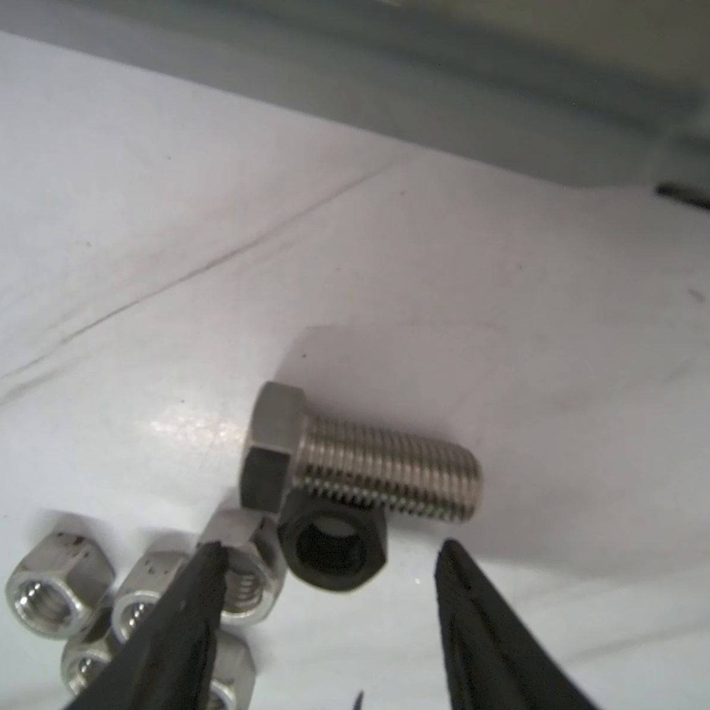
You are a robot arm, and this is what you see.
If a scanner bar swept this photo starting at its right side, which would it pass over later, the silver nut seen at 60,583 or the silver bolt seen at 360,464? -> The silver nut
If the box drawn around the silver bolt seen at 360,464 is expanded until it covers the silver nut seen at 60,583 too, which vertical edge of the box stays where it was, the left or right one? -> Right
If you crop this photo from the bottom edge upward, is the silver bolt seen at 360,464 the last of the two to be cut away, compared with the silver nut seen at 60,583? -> Yes
